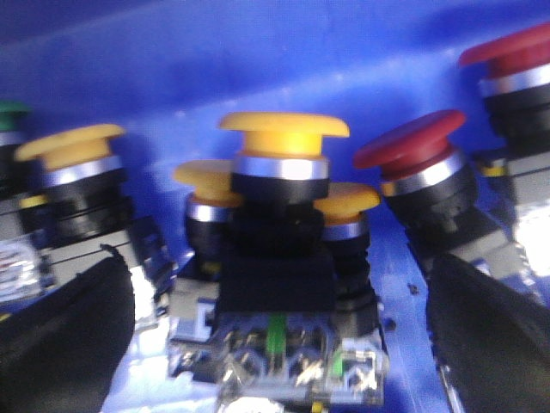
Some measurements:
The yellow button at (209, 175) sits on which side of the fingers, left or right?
Left
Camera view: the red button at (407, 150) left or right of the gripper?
Right
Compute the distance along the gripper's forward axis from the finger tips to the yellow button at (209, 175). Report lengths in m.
About 0.033 metres
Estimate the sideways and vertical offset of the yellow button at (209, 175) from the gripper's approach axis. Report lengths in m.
0.021 metres left and 0.028 metres up
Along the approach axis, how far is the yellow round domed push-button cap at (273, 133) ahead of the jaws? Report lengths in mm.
About 12 millimetres
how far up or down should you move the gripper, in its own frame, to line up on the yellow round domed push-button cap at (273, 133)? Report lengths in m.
0.046 metres up
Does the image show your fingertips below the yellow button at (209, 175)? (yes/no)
Yes
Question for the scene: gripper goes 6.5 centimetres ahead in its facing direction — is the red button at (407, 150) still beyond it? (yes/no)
No
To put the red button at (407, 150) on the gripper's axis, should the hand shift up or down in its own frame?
Up
